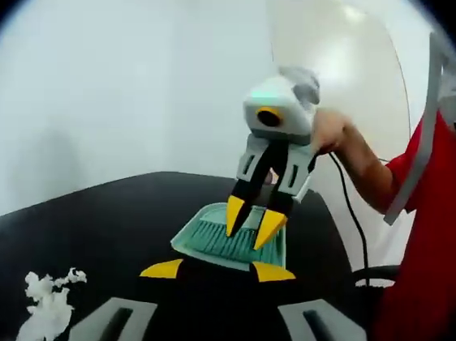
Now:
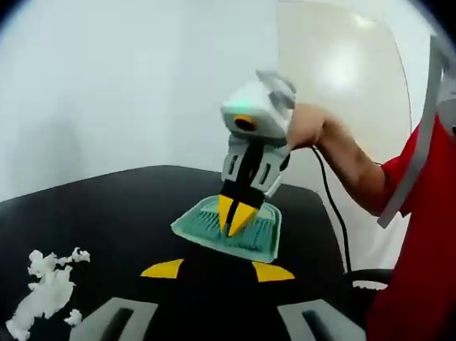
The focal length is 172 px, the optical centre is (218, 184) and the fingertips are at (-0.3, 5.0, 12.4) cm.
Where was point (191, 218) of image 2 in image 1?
[194, 230]
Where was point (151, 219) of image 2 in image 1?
[156, 224]
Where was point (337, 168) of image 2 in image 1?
[350, 167]
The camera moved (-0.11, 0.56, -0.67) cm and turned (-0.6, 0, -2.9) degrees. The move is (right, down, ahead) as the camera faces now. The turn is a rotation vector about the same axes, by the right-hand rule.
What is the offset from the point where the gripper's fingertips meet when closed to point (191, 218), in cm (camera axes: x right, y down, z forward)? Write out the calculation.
In image 1: (194, 230)
Lens distortion: small
Without the rotation = (194, 230) rotated by (0.6, 0, 2.9) degrees = (192, 227)
Parallax in y = 227 - 218 = 9 px, too small to triangulate
Estimated depth ≈ 26.9 cm
Right of the camera ≈ -4.3 cm
Down from the camera ≈ 5.5 cm
Offset = (right, down, depth) - fingertips = (-4.3, 5.5, 26.9) - (-0.3, 5.0, 12.4) = (-4.0, 0.5, 14.5) cm
Between the fingers? no
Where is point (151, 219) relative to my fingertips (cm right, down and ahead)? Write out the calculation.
In image 1: (156, 224)
Lens distortion: small
Without the rotation = (156, 224) rotated by (0.6, 0, 2.9) degrees = (154, 219)
Parallax in x = 154 - 151 = 3 px, too small to triangulate
Estimated depth ≈ 27.0 cm
Right of the camera ≈ -11.4 cm
Down from the camera ≈ 5.9 cm
Offset = (right, down, depth) - fingertips = (-11.4, 5.9, 27.0) - (-0.3, 5.0, 12.4) = (-11.1, 0.9, 14.6) cm
Between the fingers? no
